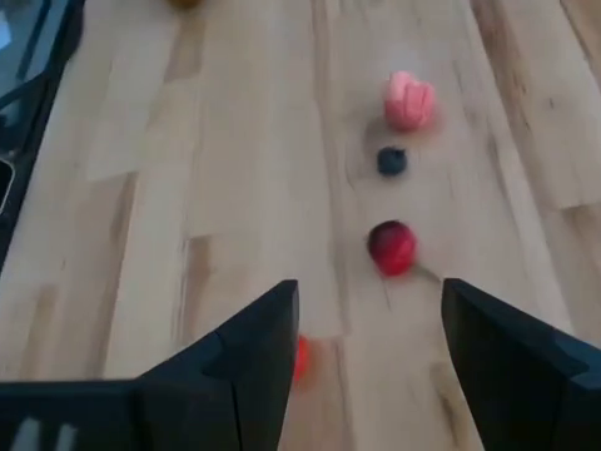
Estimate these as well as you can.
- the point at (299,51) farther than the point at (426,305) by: 96 millimeters
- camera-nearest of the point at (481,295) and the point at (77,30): the point at (481,295)
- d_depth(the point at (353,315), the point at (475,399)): 99 millimeters
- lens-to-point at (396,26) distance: 247 millimeters
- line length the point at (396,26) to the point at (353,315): 179 millimeters
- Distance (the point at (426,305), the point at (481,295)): 84 millimeters
